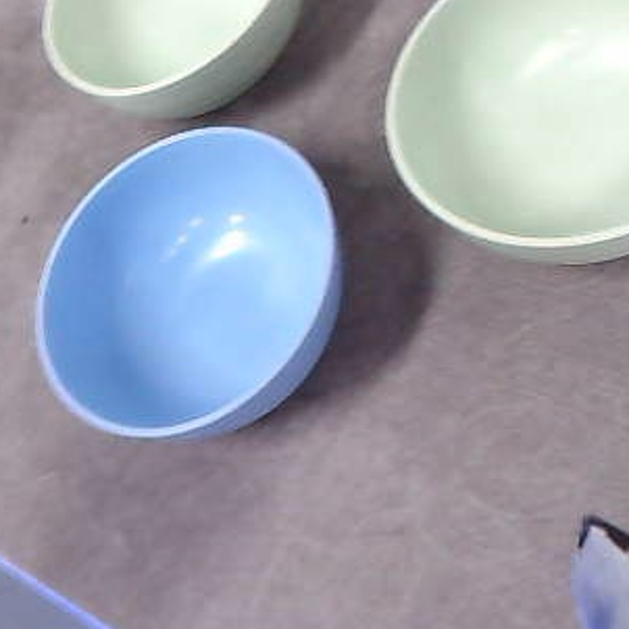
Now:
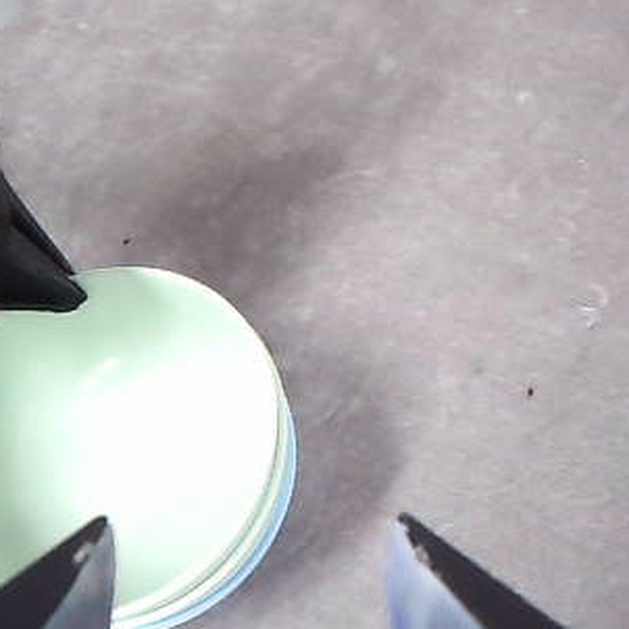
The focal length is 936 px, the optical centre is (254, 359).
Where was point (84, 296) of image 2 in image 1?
moved
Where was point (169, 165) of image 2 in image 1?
hidden
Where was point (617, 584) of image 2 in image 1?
out of view
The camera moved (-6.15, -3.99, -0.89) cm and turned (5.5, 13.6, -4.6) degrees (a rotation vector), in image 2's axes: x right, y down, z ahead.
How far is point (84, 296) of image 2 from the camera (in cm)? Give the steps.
Match in image 1: it moved, so can't triangulate
Depth ≈ 37.2 cm
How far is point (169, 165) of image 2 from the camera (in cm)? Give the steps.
Match in image 1: hidden, so can't triangulate
Depth ≈ 50.1 cm
